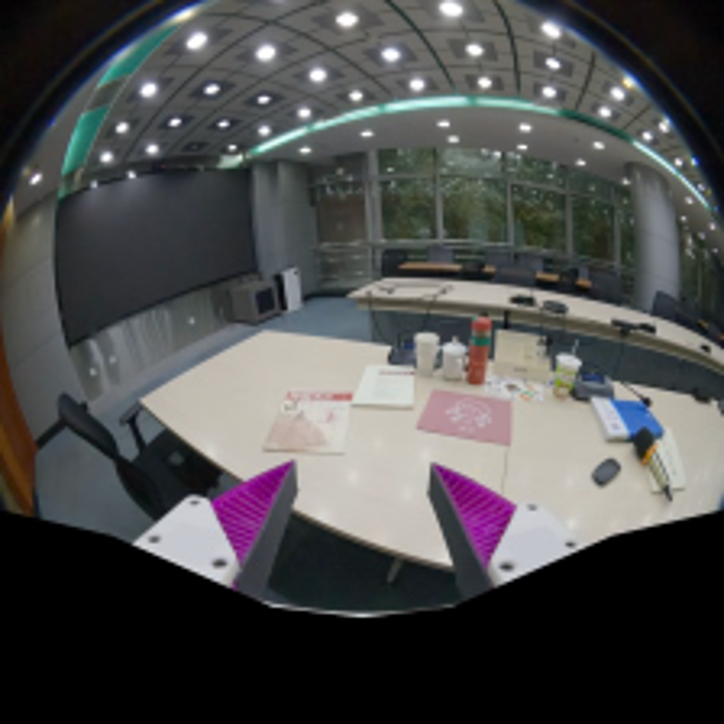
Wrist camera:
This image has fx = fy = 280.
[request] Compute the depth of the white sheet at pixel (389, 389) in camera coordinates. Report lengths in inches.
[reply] about 35.7 in
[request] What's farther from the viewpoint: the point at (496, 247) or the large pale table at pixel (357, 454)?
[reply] the point at (496, 247)
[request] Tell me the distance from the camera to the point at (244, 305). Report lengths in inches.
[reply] about 172.7 in
